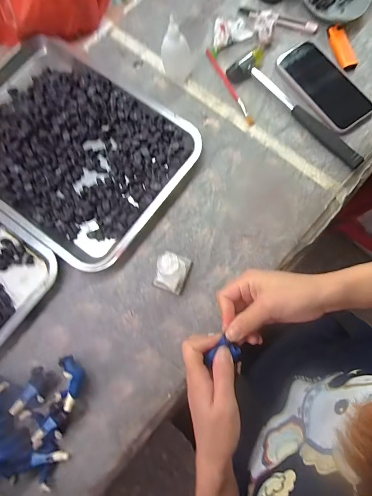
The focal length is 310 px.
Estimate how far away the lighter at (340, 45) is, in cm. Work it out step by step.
Edges: (332, 25), (352, 70)
True size across the view ≈ 7.9 cm
Size in pixels = √((352 - 332)² + (70 - 25)²) = 49 px
Distance from the camera = focal length × true size / size in pixels = 310 × 7.9 / 49 = 50.0 cm
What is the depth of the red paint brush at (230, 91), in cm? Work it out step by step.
Edges: (206, 49), (252, 125)
True size across the view ≈ 14.4 cm
Size in pixels = √((252 - 206)² + (125 - 49)²) = 89 px
Distance from the camera = focal length × true size / size in pixels = 310 × 14.4 / 89 = 50.2 cm
